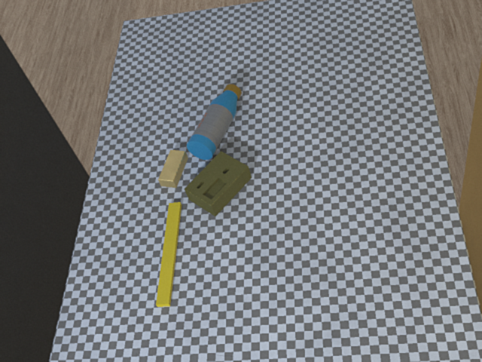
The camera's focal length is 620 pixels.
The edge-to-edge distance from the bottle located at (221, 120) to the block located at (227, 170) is 14 millimeters.
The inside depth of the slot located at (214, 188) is 6 millimeters.
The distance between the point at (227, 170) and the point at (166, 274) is 187 millimeters.
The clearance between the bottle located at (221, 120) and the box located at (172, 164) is 5 millimeters.
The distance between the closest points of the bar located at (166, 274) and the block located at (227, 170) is 14 millimeters.
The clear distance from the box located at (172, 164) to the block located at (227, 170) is 33 millimeters.
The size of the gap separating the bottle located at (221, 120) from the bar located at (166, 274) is 92 millimeters.
